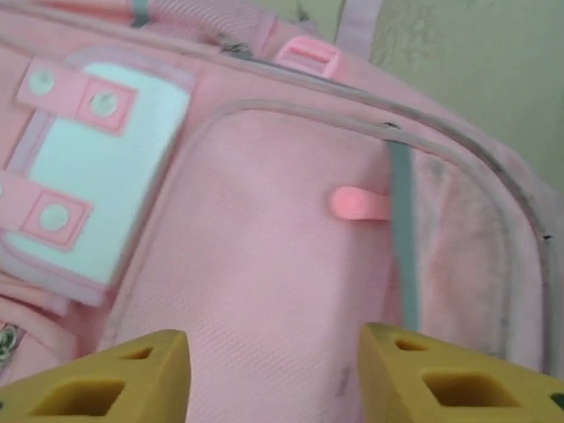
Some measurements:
(1) With the camera held level facing north, which way from centre lies the silver zip slider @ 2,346, east or west?
Solution: West.
(2) Which way must the camera pan, right or left, for the large pink fabric backpack @ 133,158 to leave the frame without ever passing the middle?
Solution: Right.
(3) Looking from the camera, where would a wedge on the silver zip slider stop it from drifting sideways into the pink plastic buckle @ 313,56, right or left?
Solution: Right.
(4) Rotating the picture 90 degrees counterclockwise, which would sit farther left, the silver zip slider or the pink plastic buckle?
Solution: The pink plastic buckle.
